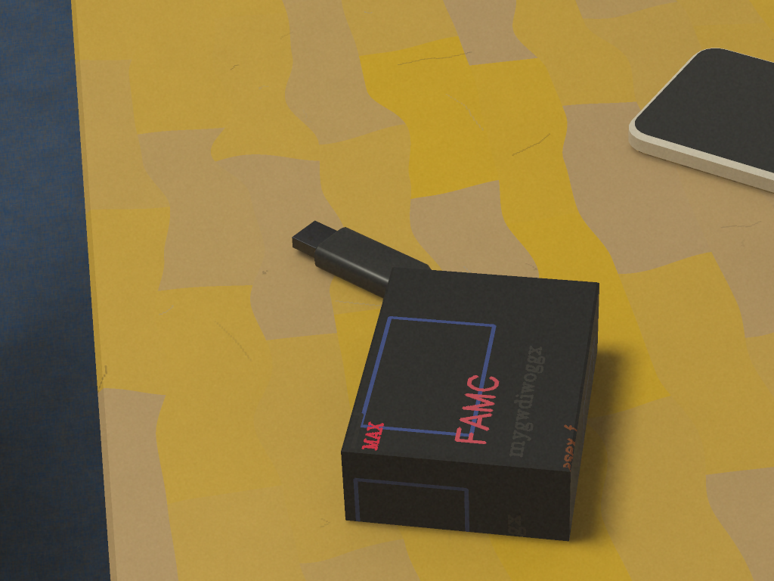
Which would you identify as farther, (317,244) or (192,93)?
(192,93)

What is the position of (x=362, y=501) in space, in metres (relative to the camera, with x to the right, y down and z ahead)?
(-0.007, 0.060, 0.608)

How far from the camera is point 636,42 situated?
0.815 meters

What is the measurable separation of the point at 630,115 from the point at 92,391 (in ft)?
3.886

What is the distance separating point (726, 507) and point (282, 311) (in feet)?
0.536

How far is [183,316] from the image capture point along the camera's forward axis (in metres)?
0.692

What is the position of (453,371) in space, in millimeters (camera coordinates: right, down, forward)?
(19, 24, 621)

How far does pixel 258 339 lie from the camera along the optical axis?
26.83 inches

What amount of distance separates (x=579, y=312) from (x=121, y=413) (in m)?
0.144

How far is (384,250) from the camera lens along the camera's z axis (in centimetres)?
70.2

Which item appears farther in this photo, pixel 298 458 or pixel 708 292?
pixel 708 292

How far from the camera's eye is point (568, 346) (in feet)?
2.062

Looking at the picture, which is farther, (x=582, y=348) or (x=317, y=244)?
(x=317, y=244)

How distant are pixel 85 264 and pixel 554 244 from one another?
137.5cm

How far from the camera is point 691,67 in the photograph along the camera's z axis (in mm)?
785

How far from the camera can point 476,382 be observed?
2.025 feet

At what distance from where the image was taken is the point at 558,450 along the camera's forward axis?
59.3 centimetres
